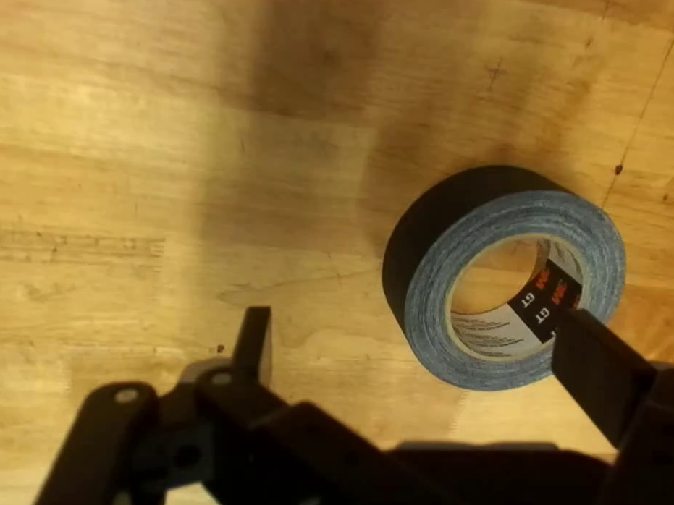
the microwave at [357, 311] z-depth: no microwave visible
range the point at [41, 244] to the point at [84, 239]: 2.3 cm
